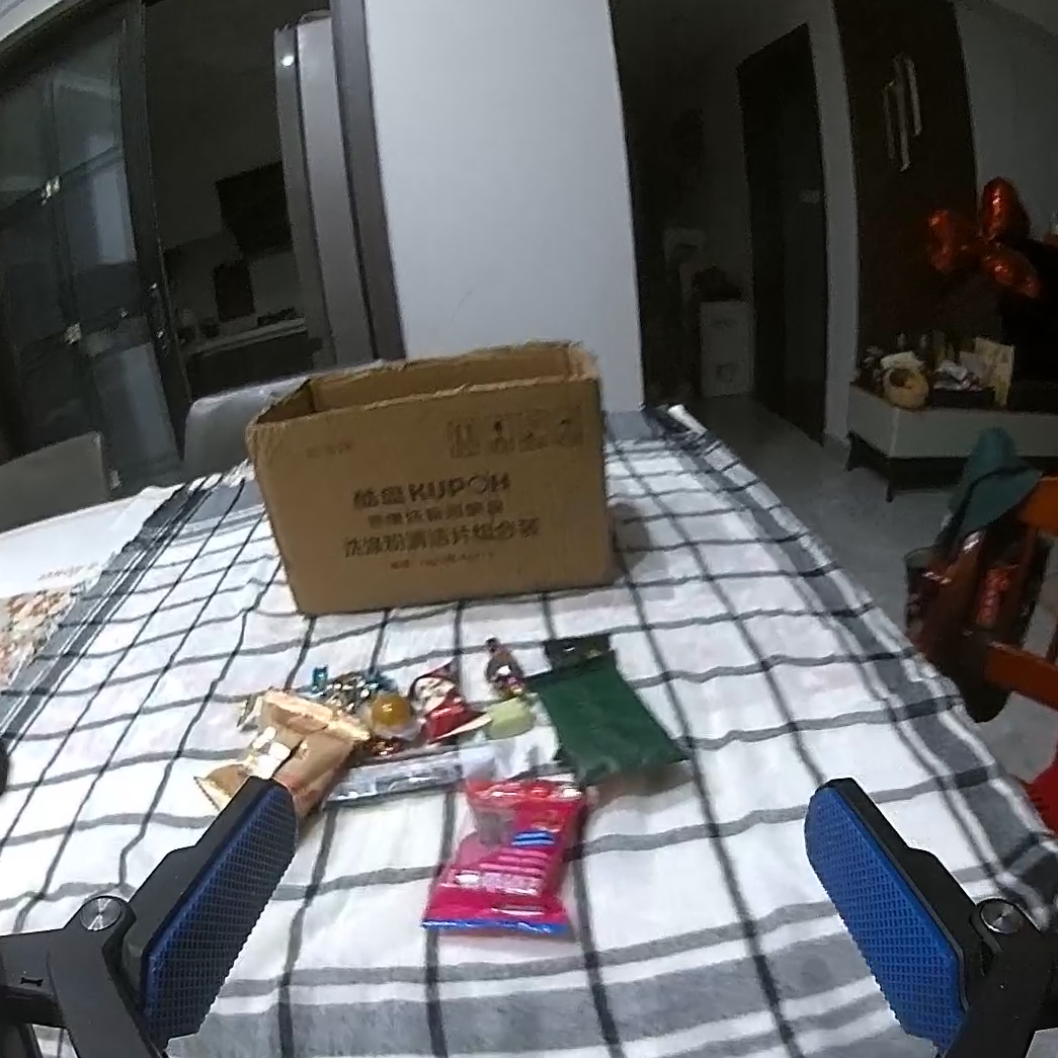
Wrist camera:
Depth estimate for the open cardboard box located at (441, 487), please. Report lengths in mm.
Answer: The z-distance from the camera to the open cardboard box located at (441, 487) is 390 millimeters.
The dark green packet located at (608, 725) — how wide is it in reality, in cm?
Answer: The physical width of the dark green packet located at (608, 725) comes out to 4.6 centimeters.
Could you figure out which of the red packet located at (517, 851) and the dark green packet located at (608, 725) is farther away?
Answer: In this photo, of the red packet located at (517, 851) and the dark green packet located at (608, 725), the more distant one is the dark green packet.
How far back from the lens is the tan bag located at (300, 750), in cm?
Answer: The distance from the camera to the tan bag located at (300, 750) is 27.6 centimeters.
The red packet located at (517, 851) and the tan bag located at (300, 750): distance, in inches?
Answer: From the red packet located at (517, 851) to the tan bag located at (300, 750) it is 4.7 inches.
